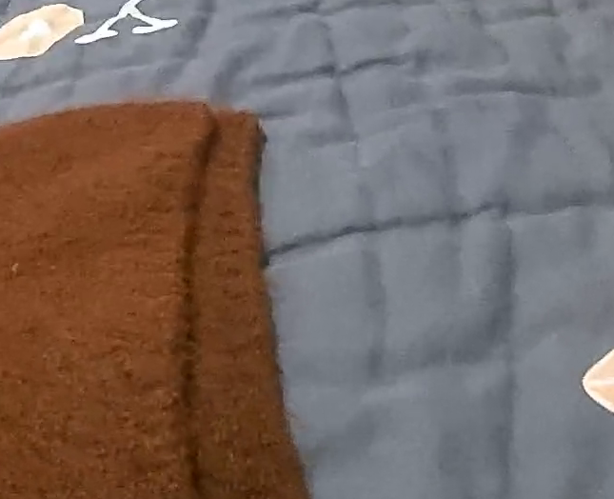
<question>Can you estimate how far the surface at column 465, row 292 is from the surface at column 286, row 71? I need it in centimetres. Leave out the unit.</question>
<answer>14.1</answer>
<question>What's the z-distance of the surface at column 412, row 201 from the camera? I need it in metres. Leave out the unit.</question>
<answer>0.233</answer>
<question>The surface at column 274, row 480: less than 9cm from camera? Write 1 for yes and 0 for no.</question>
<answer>0</answer>
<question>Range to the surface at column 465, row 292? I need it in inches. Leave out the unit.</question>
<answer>8.0</answer>
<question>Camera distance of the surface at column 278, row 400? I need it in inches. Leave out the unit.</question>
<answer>7.0</answer>
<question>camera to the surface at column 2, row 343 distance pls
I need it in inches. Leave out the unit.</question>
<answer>7.1</answer>
